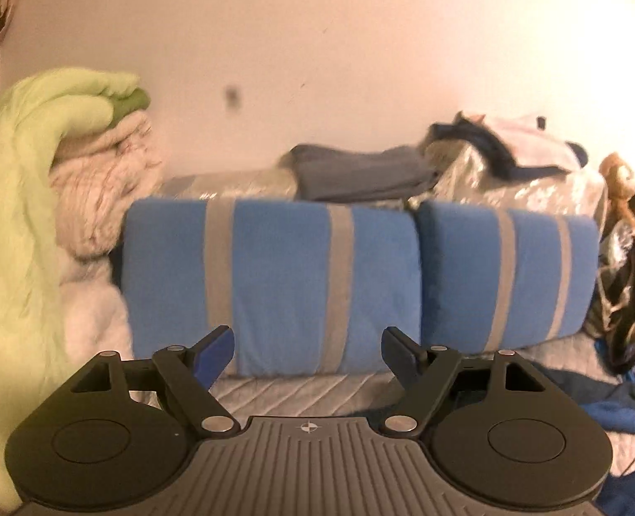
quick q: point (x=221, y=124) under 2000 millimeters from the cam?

Yes

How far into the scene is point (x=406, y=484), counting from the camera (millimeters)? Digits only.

42

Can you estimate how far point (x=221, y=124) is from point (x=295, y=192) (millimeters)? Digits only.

306

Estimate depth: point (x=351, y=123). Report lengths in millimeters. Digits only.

737

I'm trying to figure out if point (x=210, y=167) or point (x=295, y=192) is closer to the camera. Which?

point (x=295, y=192)

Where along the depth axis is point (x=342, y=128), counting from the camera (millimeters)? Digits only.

741

